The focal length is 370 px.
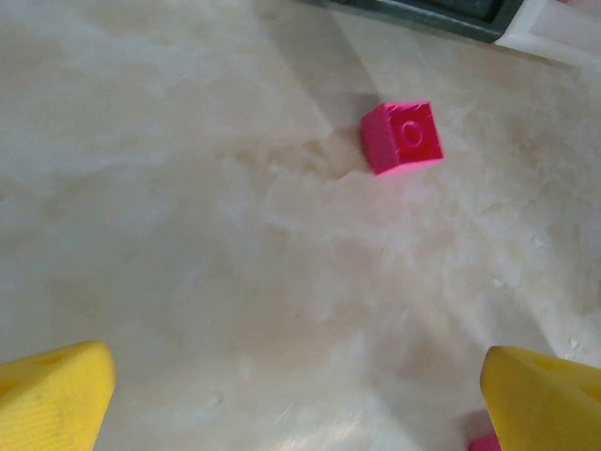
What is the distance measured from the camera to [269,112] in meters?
0.174

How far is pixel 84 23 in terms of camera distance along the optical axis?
0.144 m

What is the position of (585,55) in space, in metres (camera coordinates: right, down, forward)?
(0.199, -0.118, 0.250)

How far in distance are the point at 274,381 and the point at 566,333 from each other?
21.3cm

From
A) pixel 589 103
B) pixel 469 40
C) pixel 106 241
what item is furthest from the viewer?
pixel 589 103

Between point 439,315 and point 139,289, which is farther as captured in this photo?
point 439,315

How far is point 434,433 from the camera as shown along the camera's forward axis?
0.187m

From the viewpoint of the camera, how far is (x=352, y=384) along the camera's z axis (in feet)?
0.561

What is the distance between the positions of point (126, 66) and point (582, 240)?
1.042 ft

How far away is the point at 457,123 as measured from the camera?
9.10 inches

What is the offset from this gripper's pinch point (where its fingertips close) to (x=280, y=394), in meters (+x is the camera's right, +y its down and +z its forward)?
(-0.007, 0.036, 0.062)

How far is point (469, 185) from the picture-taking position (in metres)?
0.227

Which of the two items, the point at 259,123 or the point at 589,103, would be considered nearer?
the point at 259,123

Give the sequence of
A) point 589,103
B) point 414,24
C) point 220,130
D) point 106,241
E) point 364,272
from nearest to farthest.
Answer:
point 106,241 < point 220,130 < point 364,272 < point 414,24 < point 589,103

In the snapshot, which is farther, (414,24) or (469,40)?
(469,40)

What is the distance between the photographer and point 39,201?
0.423ft

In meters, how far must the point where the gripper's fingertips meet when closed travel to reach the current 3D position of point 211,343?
0.064

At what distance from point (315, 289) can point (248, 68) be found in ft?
0.355

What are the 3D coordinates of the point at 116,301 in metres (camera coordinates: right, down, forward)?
(-0.065, 0.027, 0.135)

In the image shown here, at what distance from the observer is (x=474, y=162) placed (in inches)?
9.14

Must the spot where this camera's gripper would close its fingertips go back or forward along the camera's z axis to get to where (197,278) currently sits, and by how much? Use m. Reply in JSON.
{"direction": "forward", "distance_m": 0.055}

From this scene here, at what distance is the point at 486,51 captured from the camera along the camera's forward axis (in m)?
0.256

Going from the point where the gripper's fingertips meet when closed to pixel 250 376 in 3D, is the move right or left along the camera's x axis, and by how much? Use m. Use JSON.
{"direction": "left", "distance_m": 0.019}

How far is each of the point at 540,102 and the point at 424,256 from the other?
175 mm

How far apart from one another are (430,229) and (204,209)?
126 mm

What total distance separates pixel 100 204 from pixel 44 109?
4.0 centimetres

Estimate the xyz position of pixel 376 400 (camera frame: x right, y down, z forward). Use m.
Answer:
(0.039, 0.082, 0.175)
